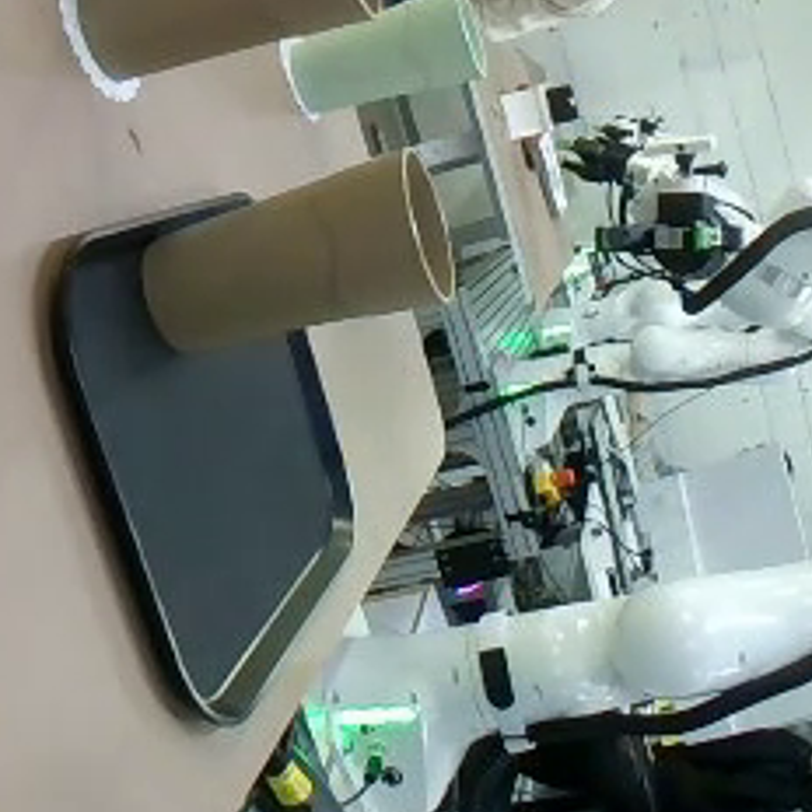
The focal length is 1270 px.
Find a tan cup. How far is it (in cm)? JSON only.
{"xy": [334, 250], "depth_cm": 64.0}
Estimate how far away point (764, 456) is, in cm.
274.1
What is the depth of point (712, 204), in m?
1.294
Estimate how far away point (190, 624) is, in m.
0.640
